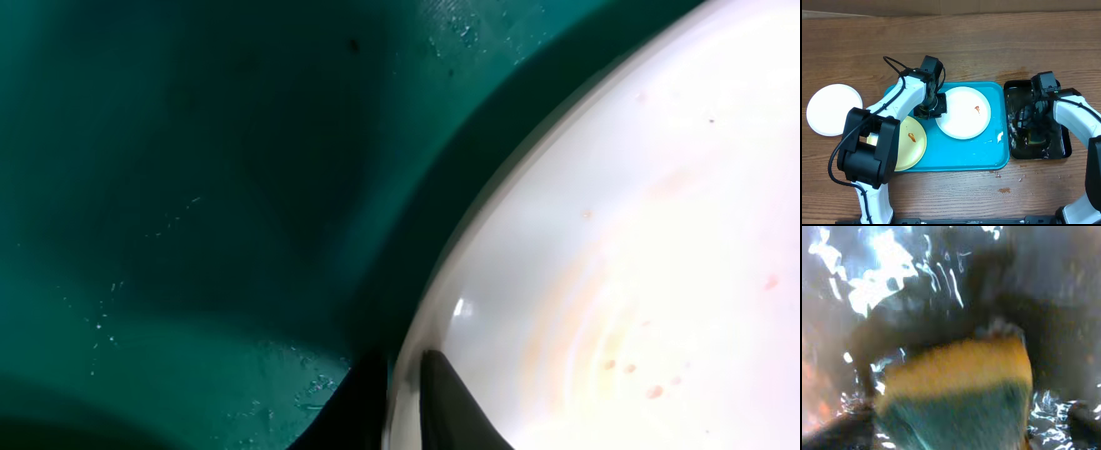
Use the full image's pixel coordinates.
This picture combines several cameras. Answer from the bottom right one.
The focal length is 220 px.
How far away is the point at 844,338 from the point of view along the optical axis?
0.091 metres

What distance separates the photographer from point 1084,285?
7.6 centimetres

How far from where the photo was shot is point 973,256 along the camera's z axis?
0.077 m

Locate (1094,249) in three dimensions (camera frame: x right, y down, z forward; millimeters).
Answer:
(49, -31, 72)

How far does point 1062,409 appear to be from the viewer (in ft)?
0.307

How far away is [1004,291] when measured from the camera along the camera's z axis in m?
0.078

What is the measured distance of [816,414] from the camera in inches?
4.10

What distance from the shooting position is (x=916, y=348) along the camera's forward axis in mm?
87

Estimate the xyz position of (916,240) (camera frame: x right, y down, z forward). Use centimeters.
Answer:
(-1.2, -3.3, 7.7)

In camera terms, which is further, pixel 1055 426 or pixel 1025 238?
pixel 1055 426

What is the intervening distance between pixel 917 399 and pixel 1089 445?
59 millimetres

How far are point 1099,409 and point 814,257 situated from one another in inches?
4.92

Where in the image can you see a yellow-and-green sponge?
[958,386]

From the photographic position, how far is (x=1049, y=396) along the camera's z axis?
0.092 metres

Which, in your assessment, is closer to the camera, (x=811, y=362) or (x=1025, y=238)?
(x=1025, y=238)

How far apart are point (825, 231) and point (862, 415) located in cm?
6.5

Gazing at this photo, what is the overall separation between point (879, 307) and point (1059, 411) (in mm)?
86
